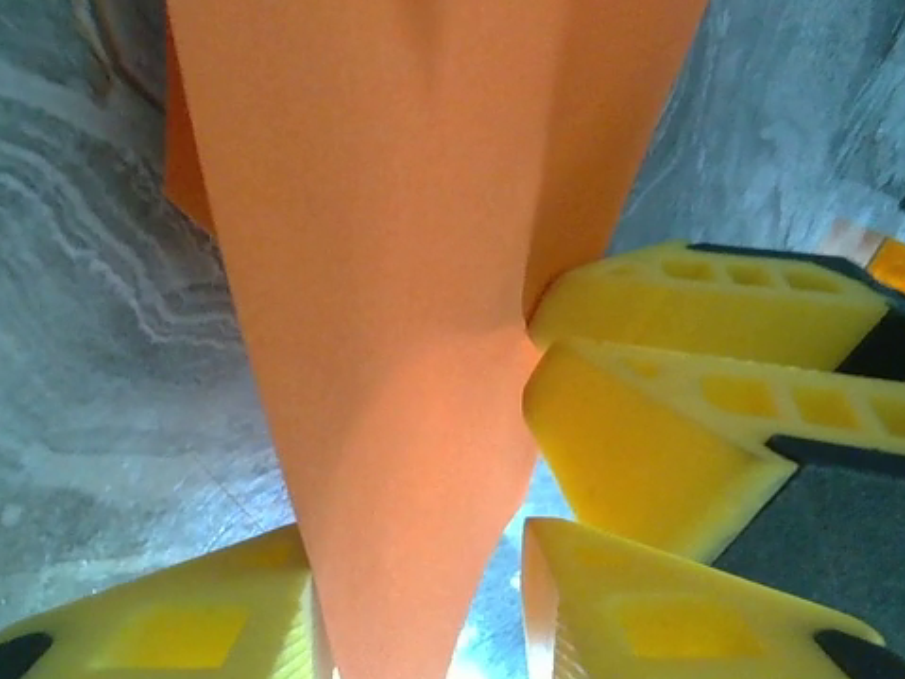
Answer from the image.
tcp to the orange sheet at x=435, y=23 along the approach axis, how far
1.8 cm.
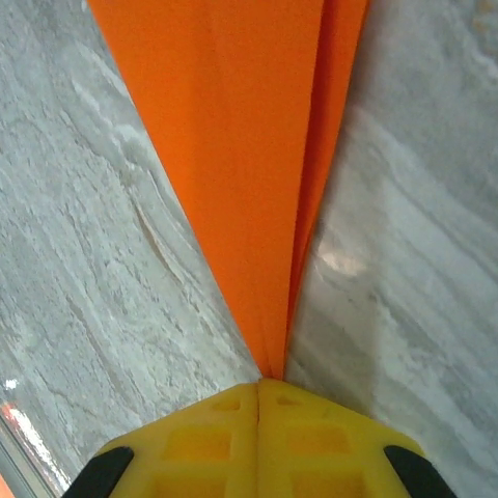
tcp to the orange paper at x=228, y=80 along the approach axis, how far
0.9 cm.
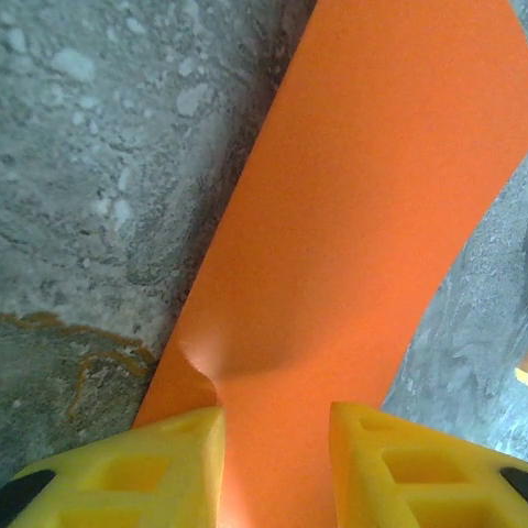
tcp to the orange sheet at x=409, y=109 along the approach axis, how far
3.0 cm.
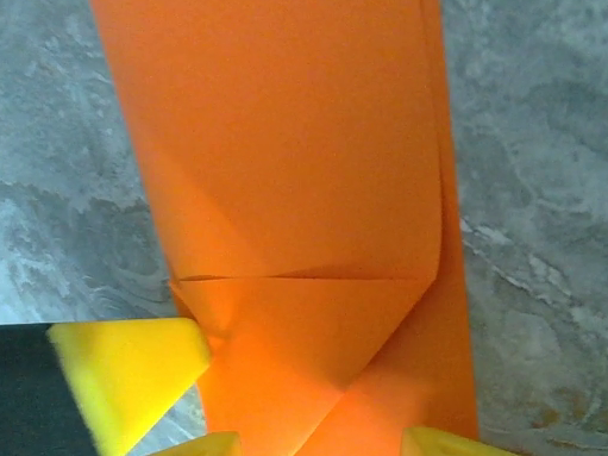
tcp to the orange sheet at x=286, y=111 along the approach axis, how far
3.0 cm.
